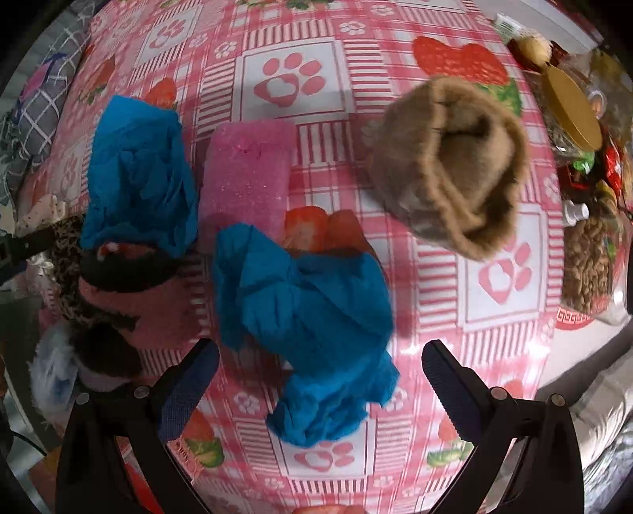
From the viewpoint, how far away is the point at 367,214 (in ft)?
0.398

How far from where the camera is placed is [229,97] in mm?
118

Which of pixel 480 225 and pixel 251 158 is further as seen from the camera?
pixel 251 158

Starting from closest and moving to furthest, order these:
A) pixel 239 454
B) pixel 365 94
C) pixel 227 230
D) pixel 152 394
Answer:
pixel 152 394
pixel 227 230
pixel 365 94
pixel 239 454

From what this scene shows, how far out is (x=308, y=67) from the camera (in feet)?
0.371

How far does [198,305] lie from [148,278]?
0.134 feet

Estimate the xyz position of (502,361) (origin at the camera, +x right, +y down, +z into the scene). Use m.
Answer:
(0.123, 0.062, 0.121)

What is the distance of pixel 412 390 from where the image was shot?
129mm

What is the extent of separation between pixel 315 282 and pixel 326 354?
0.097 feet

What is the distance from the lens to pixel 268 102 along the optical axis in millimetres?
118

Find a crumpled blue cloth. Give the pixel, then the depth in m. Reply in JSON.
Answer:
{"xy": [312, 316], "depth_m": 0.086}

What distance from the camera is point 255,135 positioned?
102 millimetres

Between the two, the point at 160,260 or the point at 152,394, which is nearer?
the point at 152,394

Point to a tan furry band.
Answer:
[451,166]

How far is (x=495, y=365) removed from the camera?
12.2cm

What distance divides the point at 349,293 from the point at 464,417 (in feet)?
0.219

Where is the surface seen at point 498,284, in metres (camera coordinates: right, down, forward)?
(0.107, 0.009, 0.117)

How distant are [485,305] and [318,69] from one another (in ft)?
0.576

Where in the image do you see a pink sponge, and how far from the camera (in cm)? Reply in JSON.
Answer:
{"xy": [249, 169], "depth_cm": 10.3}

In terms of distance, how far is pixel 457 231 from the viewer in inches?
2.42
